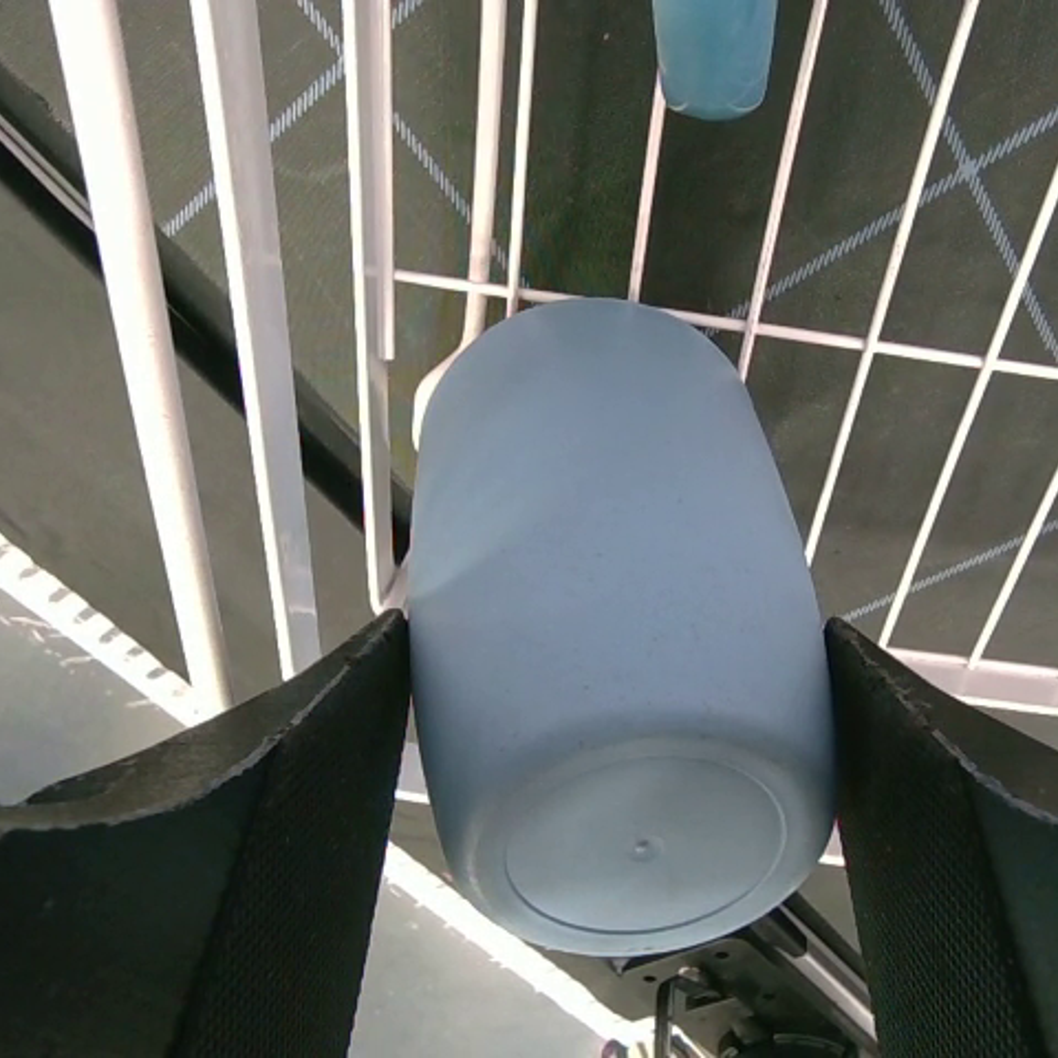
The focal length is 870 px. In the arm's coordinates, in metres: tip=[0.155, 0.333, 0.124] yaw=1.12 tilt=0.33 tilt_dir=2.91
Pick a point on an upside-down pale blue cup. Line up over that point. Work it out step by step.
Upside-down pale blue cup: pixel (598, 840)
Going straight down, the gripper lands at: (617, 632)
Offset right in the picture ≈ 0.001 m
Offset up in the picture ≈ -0.006 m
Picture right, in the arm's axes = (cos(yaw), sin(yaw)) = (cos(1.12), sin(1.12)) = (0.436, 0.900)
Picture up, in the arm's axes = (-sin(yaw), cos(yaw)) = (-0.900, 0.436)
Move = offset right · picture right + offset up · picture up = 0.001 · (0.436, 0.900) + (-0.006) · (-0.900, 0.436) = (0.006, -0.002) m
Target = tip + move = (0.155, 0.333) + (0.006, -0.002) = (0.161, 0.331) m
Distance to move = √(0.006² + (-0.002)²) = 0.006 m
Lined up before moving (within 0.02 m)? 0.006 < 0.02, so yes
